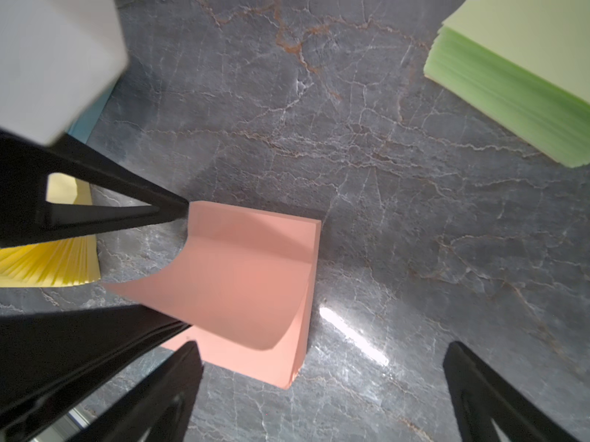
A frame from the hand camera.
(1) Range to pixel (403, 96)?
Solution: 120 millimetres
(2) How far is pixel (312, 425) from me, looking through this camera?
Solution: 152 millimetres
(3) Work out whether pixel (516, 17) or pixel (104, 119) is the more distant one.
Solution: Pixel (104, 119)
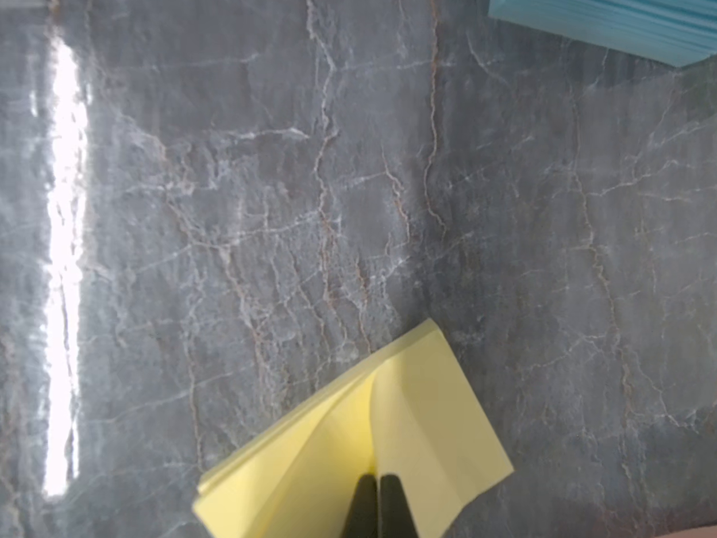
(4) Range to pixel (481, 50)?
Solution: 119 millimetres
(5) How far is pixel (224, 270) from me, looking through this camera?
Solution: 106 millimetres
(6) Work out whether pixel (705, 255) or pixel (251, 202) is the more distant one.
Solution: Pixel (705, 255)
